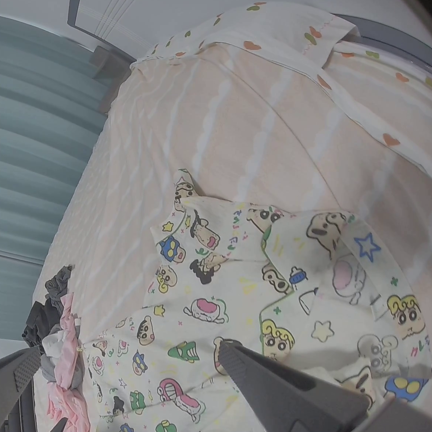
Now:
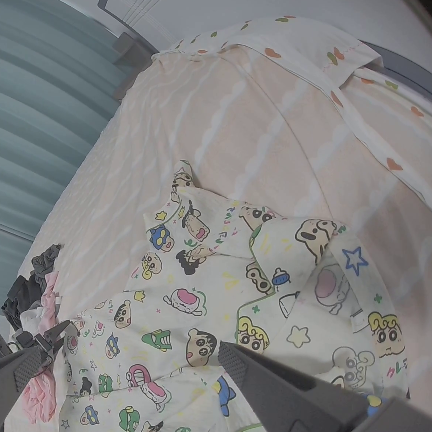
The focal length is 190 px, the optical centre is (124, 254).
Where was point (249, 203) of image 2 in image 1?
[255, 204]
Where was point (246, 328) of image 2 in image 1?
[270, 331]
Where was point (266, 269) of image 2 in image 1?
[282, 269]
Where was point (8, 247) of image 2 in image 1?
[19, 274]
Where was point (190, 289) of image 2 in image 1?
[209, 298]
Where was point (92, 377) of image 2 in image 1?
[123, 395]
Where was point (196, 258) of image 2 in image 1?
[210, 266]
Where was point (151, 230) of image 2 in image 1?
[160, 243]
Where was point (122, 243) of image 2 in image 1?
[133, 258]
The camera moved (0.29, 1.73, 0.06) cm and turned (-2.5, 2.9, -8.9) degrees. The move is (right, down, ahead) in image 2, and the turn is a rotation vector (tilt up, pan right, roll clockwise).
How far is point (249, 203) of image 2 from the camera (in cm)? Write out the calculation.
In image 1: (255, 204)
Lens distortion: too large to triangulate
Depth by eye ≈ 20.2 cm
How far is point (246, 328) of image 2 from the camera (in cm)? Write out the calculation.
In image 1: (270, 331)
Lens distortion: too large to triangulate
Depth by eye ≈ 17.2 cm
